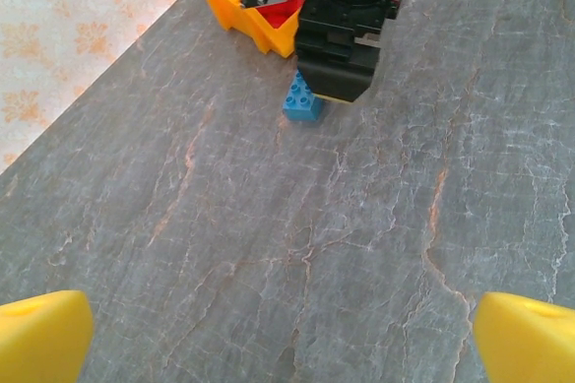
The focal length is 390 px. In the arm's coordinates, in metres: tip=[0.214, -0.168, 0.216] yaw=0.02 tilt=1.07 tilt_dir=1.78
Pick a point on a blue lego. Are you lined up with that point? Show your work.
Blue lego: at (302, 106)
Where the gripper would land, going straight down: (388, 380)
Offset right in the image ≈ -0.043 m
Offset up in the image ≈ 0.238 m
Image right, in the arm's axes = (cos(yaw), sin(yaw)) = (cos(0.02), sin(0.02)) = (1.000, 0.020)
Image up, in the arm's axes = (-sin(yaw), cos(yaw)) = (-0.020, 1.000)
Move = offset right × image right + offset up × image up = -0.043 × (1.000, 0.020) + 0.238 × (-0.020, 1.000) = (-0.048, 0.237) m
Target = tip + move = (0.214, -0.168) + (-0.048, 0.237) = (0.166, 0.069) m
Length of the move = √((-0.048)² + 0.237²) = 0.242 m
Lined up (within 0.02 m)? 0.242 ≥ 0.02, so no
